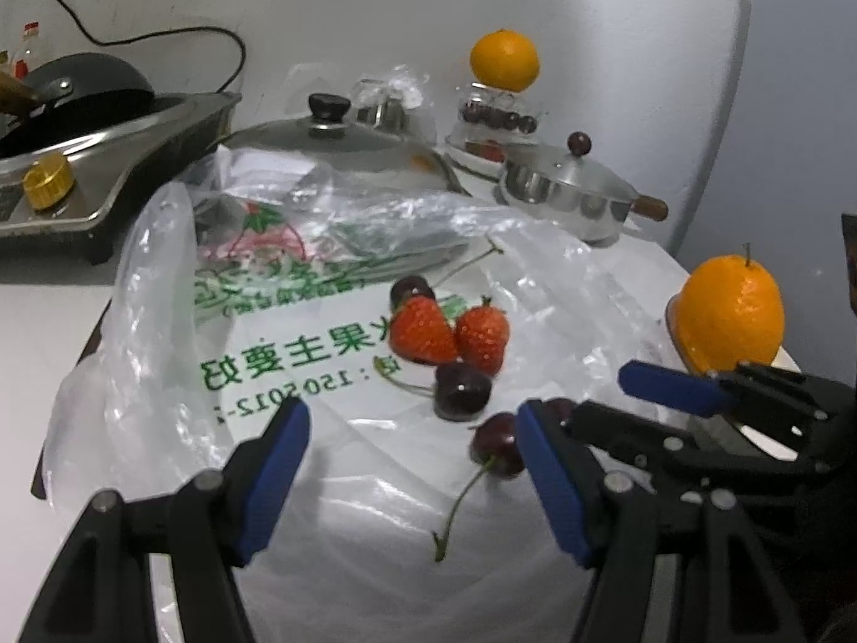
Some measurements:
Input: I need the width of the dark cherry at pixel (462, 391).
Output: 2.7 cm
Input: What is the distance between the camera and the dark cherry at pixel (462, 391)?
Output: 17.3 cm
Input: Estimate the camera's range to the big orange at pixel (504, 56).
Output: 40.0 cm
